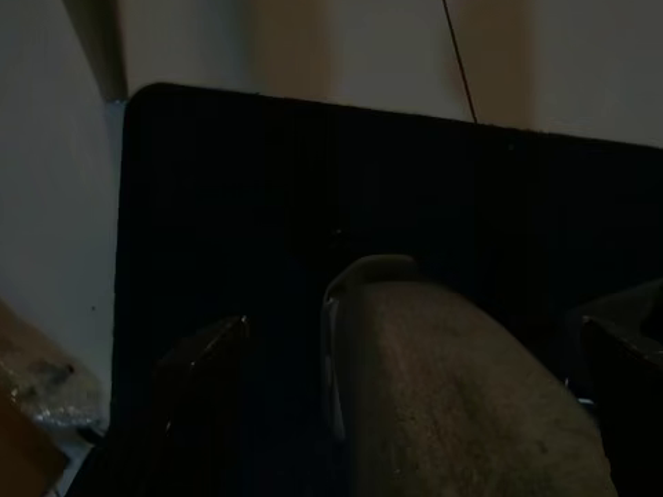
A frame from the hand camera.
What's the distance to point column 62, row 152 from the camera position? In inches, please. about 22.6 inches
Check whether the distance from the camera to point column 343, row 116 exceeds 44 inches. no
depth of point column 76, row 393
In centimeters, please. about 58.7 centimeters
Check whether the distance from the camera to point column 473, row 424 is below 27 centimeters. yes
